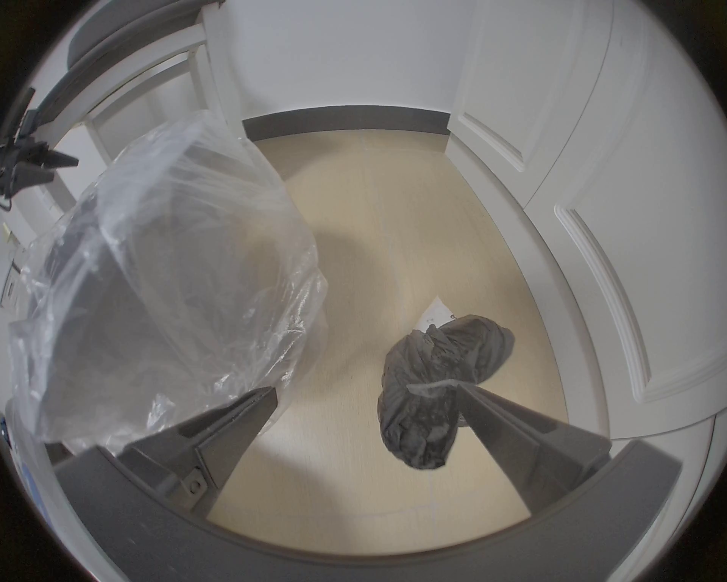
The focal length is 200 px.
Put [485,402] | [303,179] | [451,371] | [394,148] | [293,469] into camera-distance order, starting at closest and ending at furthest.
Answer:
[485,402], [451,371], [293,469], [303,179], [394,148]

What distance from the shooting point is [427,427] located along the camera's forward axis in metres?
0.093

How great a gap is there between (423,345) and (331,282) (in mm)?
206

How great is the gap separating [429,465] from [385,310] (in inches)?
8.36

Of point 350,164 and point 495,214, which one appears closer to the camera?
point 495,214

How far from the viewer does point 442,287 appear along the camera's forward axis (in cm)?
30.5

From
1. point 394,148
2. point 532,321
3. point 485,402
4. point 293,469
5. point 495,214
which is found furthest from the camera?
point 394,148

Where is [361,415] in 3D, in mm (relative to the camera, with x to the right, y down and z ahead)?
(-2, 150, 218)

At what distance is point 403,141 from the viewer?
0.573 m

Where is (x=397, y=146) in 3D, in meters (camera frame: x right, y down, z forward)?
(0.110, -0.474, 0.549)

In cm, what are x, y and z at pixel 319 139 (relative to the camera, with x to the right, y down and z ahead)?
(-15.1, -52.6, 56.7)

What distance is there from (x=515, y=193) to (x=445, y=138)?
1.793ft

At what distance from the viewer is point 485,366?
3.44 inches

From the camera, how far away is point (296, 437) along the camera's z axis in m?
0.201

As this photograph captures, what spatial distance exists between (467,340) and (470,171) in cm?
53.2

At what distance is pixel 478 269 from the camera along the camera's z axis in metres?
0.326

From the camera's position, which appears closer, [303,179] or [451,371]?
[451,371]

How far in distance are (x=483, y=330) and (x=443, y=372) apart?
0.107ft

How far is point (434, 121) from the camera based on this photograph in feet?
1.954

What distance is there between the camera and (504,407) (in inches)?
2.36

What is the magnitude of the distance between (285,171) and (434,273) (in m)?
0.466

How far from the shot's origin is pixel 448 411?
97mm

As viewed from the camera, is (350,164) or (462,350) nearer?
(462,350)
